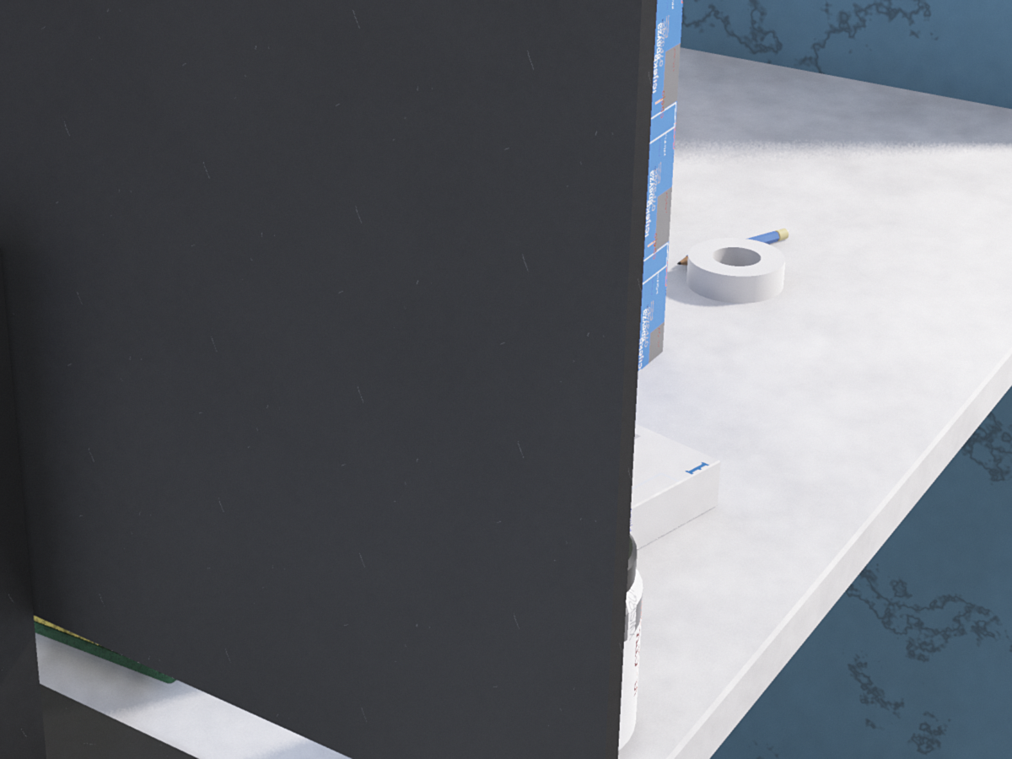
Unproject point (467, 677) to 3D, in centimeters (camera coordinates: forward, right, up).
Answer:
(70.3, -1.2, -9.6)

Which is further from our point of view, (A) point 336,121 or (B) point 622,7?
(A) point 336,121

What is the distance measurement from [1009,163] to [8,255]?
1.048m

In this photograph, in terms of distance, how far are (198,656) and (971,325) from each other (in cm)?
73.9

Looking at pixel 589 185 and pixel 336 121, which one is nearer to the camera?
pixel 589 185

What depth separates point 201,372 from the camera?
723 millimetres

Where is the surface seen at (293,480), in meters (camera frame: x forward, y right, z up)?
(0.717, -0.070, -0.033)

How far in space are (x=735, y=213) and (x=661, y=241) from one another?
0.850 ft

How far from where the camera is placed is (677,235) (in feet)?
4.936

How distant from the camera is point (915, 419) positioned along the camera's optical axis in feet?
4.151

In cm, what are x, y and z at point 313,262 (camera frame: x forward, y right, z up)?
(67.6, -5.9, 3.6)

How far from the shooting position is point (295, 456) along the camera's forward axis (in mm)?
712

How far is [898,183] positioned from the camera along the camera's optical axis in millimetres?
1601

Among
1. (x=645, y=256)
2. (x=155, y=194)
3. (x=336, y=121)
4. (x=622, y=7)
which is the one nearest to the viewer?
(x=622, y=7)

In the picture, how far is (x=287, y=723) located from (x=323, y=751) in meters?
0.210

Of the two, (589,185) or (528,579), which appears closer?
(589,185)

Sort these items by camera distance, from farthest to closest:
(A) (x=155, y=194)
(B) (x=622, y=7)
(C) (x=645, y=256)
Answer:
(C) (x=645, y=256), (A) (x=155, y=194), (B) (x=622, y=7)

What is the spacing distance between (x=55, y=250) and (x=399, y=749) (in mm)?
205

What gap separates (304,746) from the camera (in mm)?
971

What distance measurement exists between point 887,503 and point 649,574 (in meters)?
0.156

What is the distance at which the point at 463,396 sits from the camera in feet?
2.164

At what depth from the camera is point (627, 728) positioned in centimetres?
96.4

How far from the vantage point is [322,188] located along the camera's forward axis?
2.172ft
